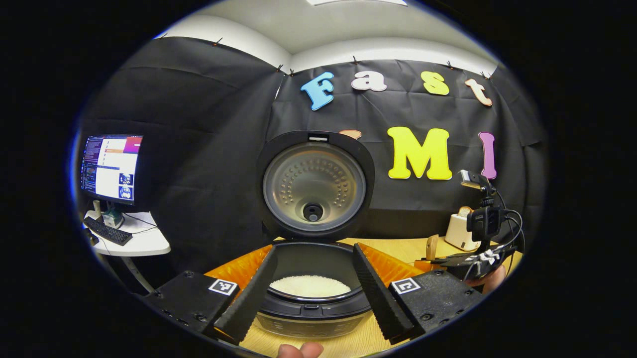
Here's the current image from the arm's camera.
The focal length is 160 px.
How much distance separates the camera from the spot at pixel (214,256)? 68.0 cm
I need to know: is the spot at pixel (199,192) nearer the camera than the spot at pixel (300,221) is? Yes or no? no
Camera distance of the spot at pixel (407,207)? 64.8 cm
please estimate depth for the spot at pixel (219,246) 72.0 cm
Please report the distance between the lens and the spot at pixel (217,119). 69.1 cm
